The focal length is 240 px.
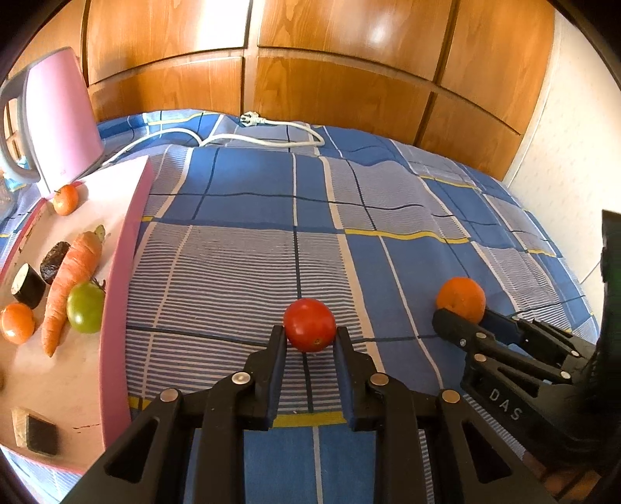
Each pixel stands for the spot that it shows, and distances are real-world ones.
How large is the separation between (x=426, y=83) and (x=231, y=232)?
1.636 ft

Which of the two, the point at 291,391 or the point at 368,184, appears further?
the point at 368,184

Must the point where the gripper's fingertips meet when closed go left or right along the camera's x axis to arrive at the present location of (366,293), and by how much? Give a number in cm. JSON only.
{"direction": "right", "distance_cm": 4.2}

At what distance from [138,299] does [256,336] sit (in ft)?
0.285

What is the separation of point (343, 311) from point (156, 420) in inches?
4.90

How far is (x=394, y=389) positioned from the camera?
7.0 cm

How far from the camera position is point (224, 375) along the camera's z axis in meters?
0.114

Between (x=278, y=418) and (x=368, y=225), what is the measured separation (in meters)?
0.184

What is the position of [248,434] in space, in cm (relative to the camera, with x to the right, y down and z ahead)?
(-3.0, 8.2, 9.5)

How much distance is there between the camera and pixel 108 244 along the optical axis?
15.4 cm

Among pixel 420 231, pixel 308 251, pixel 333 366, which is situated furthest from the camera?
pixel 420 231

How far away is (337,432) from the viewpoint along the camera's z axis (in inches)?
3.98

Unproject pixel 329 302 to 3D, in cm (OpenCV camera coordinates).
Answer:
(1.4, 2.2, 15.7)

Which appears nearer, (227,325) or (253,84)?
(227,325)

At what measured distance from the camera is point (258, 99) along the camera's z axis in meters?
0.360

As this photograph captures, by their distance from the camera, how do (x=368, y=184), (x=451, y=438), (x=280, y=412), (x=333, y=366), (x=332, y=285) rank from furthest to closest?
(x=368, y=184) → (x=332, y=285) → (x=333, y=366) → (x=280, y=412) → (x=451, y=438)

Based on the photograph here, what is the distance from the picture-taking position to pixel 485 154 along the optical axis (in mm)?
461

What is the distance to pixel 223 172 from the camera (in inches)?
9.64

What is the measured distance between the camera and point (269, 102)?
367 millimetres

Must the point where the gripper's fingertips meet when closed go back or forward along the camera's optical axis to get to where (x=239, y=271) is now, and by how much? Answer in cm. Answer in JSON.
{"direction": "forward", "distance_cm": 3.2}

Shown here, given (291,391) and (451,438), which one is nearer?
(451,438)

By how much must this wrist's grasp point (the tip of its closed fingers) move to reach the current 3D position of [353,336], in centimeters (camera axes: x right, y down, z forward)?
(2.8, 0.6, 1.0)

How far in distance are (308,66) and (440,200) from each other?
0.332 meters

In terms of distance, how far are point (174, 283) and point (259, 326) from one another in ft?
0.225

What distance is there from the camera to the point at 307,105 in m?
0.379

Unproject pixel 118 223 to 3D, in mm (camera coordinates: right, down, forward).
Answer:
(-182, -45, 171)

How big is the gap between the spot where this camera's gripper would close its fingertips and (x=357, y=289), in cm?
5.6
